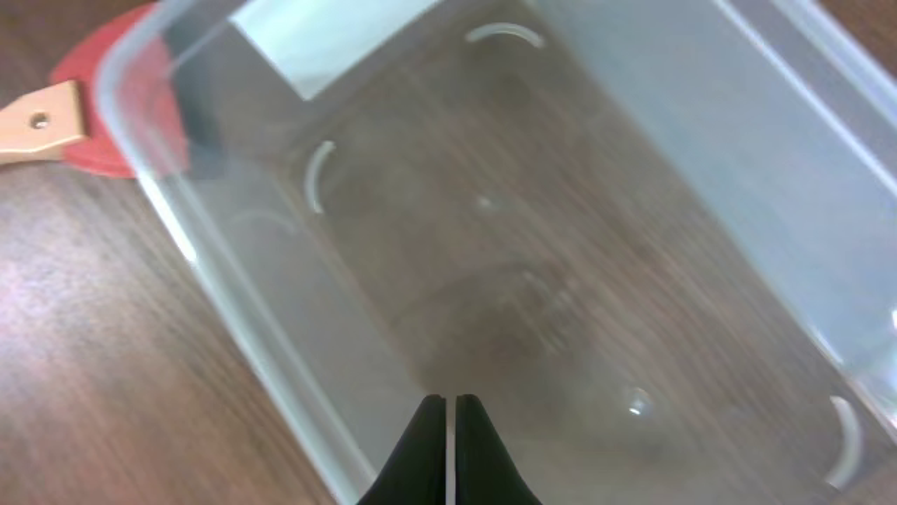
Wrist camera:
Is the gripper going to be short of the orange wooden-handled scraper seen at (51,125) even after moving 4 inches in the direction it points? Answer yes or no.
yes
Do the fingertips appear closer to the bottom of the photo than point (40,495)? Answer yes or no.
No.
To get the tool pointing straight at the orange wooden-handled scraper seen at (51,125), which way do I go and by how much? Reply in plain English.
Adjust 8.5 inches to the left and 1.2 inches up.
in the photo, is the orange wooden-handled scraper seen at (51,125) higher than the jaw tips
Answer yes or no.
Yes.
